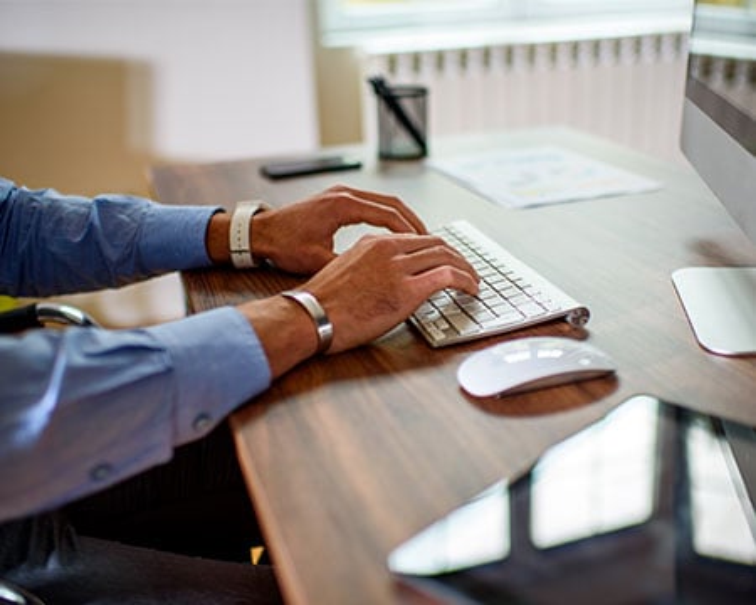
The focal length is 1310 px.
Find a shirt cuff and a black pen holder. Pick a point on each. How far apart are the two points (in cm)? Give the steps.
Shirt cuff: pixel (212, 368), depth: about 100.7 cm
Black pen holder: pixel (402, 123), depth: about 161.1 cm
Offset across the image: about 31.3 cm
Depth offset = 161.1 - 100.7 = 60.4 cm
Distance = sqrt(offset across the image^2 + depth offset^2) = sqrt(31.3^2 + 60.4^2) = 68.0 cm
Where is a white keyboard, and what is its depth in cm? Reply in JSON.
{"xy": [494, 296], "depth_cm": 113.4}
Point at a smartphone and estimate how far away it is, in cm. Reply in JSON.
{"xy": [309, 167], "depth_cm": 157.1}
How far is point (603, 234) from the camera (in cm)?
130.5
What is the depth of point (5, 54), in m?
2.119
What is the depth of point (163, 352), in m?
0.999
